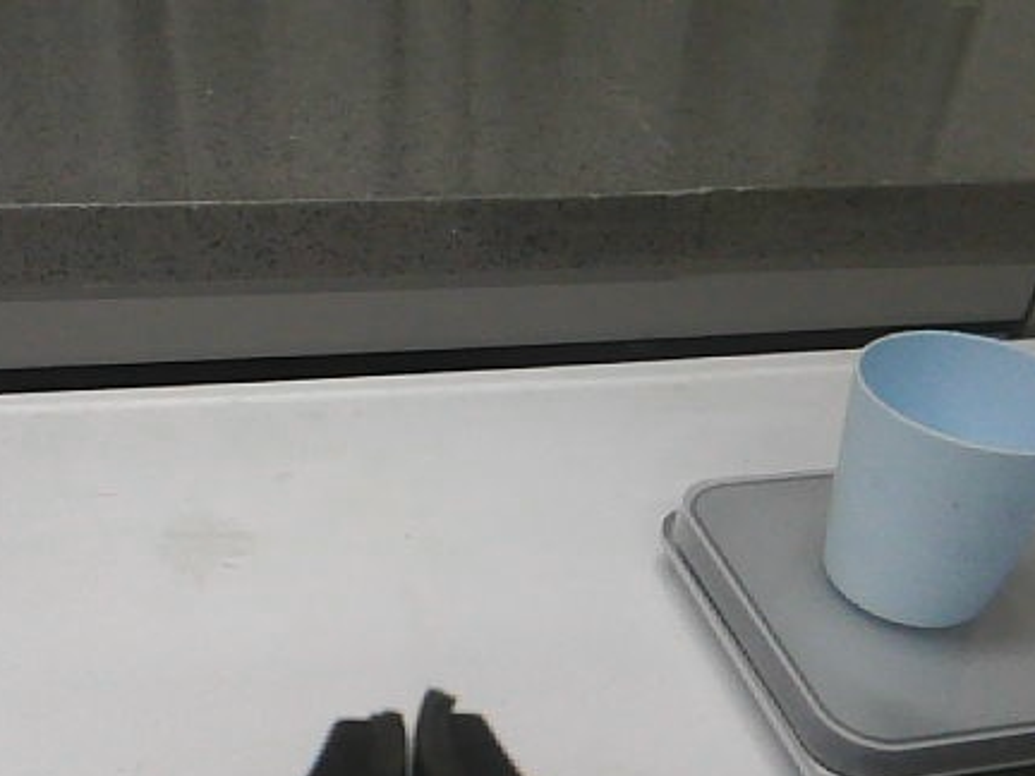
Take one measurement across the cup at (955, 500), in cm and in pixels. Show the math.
Physical size ≈ 10.1 cm
Endpoints: (927, 627), (991, 339)
Apparent size = √((991 - 927)² + (627 - 339)²) = 295 px
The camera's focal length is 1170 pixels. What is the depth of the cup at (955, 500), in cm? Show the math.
Depth = focal length × physical size / apparent size = 1170 × 10.1 / 295 = 40.1 cm
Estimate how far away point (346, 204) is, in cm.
54.4
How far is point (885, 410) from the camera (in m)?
0.372
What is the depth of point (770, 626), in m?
0.414
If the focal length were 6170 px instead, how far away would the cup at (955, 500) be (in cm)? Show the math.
Depth = focal length × physical size / apparent size = 6170 × 10.1 / 295 = 211.2 cm
